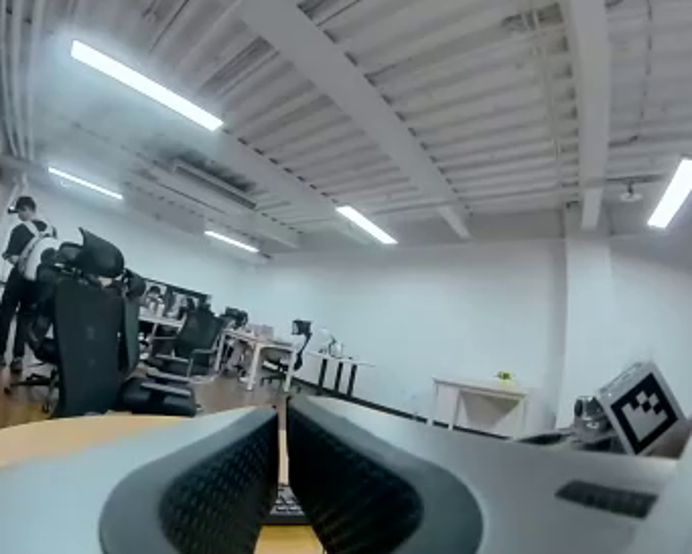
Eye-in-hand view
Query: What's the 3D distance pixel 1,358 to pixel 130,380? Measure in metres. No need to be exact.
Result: ~2.0 meters
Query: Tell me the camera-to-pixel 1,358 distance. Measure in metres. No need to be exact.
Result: ~1.7 meters
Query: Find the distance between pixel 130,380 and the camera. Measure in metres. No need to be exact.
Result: ~1.3 meters
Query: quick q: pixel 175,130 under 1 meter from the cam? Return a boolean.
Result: false
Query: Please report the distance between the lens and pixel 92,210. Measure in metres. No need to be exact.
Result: ~3.4 meters
